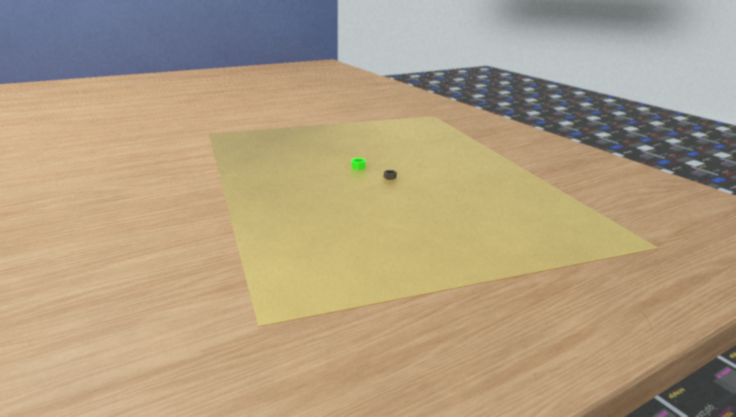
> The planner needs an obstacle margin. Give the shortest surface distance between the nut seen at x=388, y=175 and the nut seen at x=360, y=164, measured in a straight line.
0.030 m.
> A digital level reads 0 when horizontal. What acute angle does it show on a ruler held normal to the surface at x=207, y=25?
0°.
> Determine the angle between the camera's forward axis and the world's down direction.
64°.
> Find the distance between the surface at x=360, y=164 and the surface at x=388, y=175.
0.042 m.
